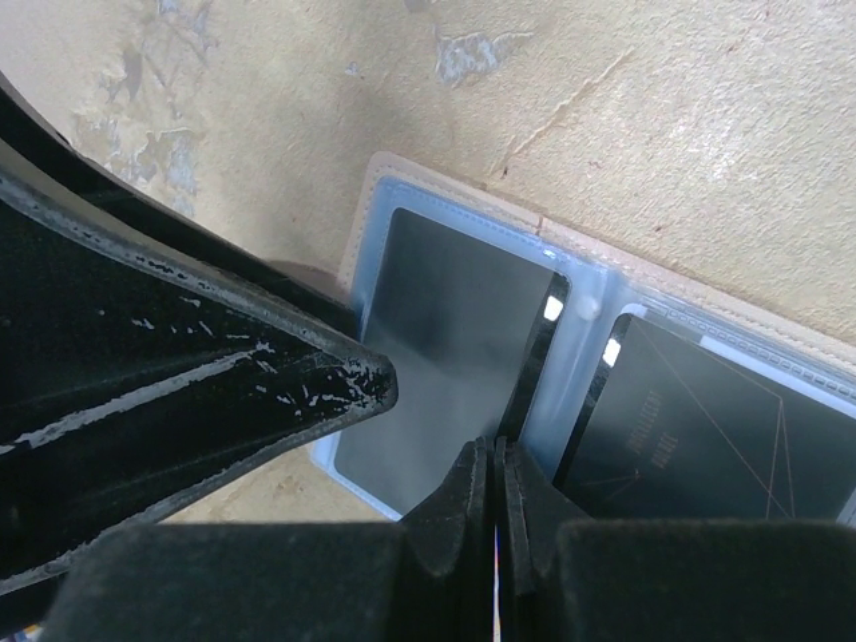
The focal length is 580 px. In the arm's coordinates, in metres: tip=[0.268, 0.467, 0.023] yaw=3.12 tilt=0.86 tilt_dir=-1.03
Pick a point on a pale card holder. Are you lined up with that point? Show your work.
Pale card holder: at (689, 408)
Where the gripper would land if lowered straight down: (510, 463)
Error right in the image ≈ 0.046 m
Error up in the image ≈ 0.018 m
Image right, in the arm's axes = (cos(yaw), sin(yaw)) = (cos(3.12), sin(3.12)) = (-1.000, 0.022)
Image up, in the arm's axes = (-sin(yaw), cos(yaw)) = (-0.022, -1.000)
Move = error right * image right + error up * image up = 0.046 * (-1.000, 0.022) + 0.018 * (-0.022, -1.000) = (-0.046, -0.017) m
New position = tip + move = (0.268, 0.467) + (-0.046, -0.017) = (0.222, 0.450) m
Distance to move = sqrt((-0.046)^2 + (-0.017)^2) = 0.049 m
Lined up (within 0.02 m)? 0.049 >= 0.02, so no
